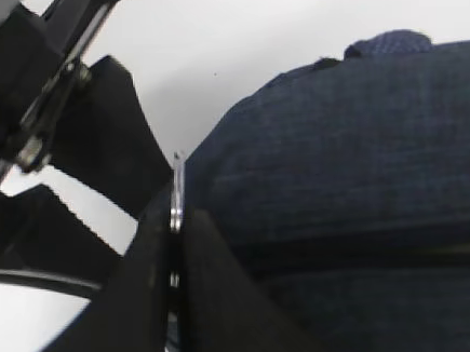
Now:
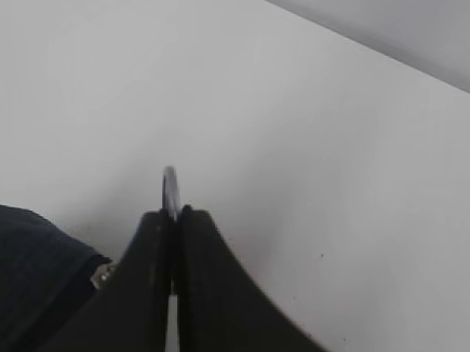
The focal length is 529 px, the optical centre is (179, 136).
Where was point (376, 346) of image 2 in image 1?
out of view
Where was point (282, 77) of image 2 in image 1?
out of view
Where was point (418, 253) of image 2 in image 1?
out of view
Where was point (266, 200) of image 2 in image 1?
out of view
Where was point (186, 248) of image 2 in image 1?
on the gripper
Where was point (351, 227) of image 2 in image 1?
out of view
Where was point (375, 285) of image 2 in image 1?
out of view
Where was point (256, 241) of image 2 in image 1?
out of view
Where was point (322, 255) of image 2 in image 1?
out of view
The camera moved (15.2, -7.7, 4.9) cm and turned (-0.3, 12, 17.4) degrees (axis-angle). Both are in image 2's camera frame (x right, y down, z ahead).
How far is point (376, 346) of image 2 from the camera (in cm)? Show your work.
In image 1: out of view, so can't triangulate
Depth ≈ 28.3 cm
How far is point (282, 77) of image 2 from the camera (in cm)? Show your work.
In image 1: out of view, so can't triangulate
Depth ≈ 37.0 cm
